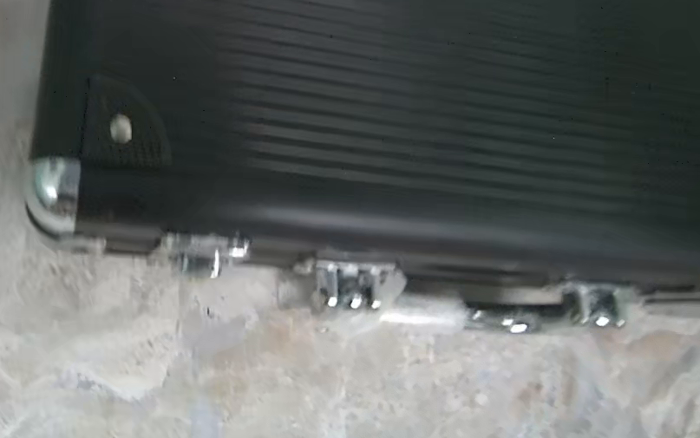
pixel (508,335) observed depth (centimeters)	27.3
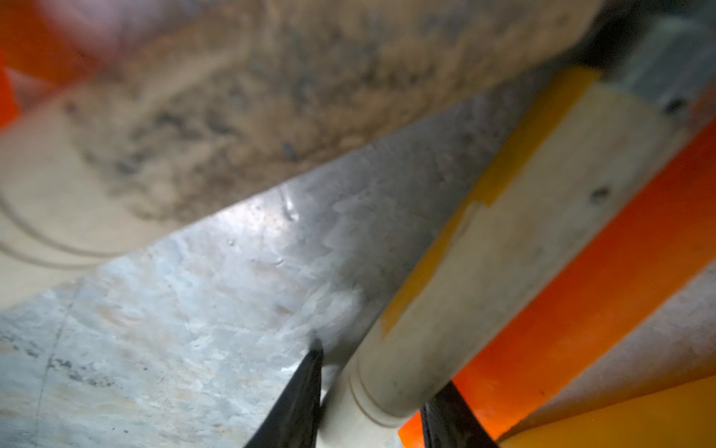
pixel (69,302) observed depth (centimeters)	7.7
